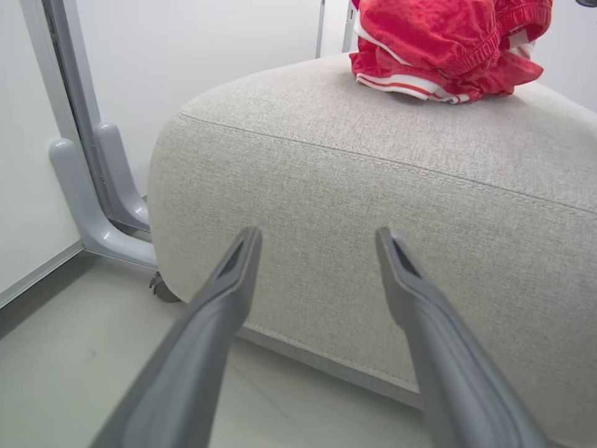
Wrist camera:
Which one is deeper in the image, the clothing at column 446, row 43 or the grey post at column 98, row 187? The grey post is more distant.
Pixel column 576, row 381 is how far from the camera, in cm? It's 21.3 cm away.
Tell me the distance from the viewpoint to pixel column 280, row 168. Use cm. Close to 25.3 cm.
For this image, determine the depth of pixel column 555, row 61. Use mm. The depth is 1011 mm.
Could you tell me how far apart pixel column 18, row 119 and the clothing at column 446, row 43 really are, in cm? roughly 49.5 cm
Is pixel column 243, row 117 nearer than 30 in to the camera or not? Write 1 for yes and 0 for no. 1
